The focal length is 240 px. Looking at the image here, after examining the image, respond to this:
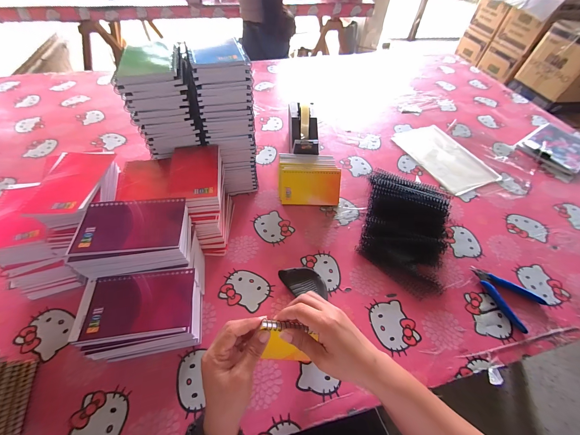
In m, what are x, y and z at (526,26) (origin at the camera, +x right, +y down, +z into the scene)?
(1.492, -1.205, 1.534)

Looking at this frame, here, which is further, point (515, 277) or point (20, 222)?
point (515, 277)

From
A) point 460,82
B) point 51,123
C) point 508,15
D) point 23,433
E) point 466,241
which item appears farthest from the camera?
point 508,15

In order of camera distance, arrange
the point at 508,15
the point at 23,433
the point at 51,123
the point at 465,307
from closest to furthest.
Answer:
the point at 23,433
the point at 465,307
the point at 51,123
the point at 508,15

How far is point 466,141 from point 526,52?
149.0 centimetres

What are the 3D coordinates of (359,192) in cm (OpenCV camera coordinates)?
(17.2, -6.2, 60.2)

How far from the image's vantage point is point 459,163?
67.6cm

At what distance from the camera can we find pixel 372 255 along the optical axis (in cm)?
50.5

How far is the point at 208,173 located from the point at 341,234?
29.7 cm

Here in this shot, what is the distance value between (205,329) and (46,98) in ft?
3.216

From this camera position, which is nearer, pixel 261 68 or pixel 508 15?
pixel 261 68

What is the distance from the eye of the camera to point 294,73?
3.319ft

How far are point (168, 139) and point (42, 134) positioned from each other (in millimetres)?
562

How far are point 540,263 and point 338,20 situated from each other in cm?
202.4

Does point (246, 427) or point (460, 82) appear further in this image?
point (460, 82)

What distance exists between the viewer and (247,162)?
527mm

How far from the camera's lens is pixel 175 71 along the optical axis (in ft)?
1.197

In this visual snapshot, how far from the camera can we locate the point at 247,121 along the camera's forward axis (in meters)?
0.453

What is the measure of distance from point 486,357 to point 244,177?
550 millimetres

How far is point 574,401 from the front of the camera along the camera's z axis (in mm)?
1065

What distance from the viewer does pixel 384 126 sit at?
0.773m

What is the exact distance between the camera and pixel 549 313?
1.441 ft

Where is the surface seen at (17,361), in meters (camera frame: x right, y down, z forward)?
(-0.386, 0.204, 0.345)
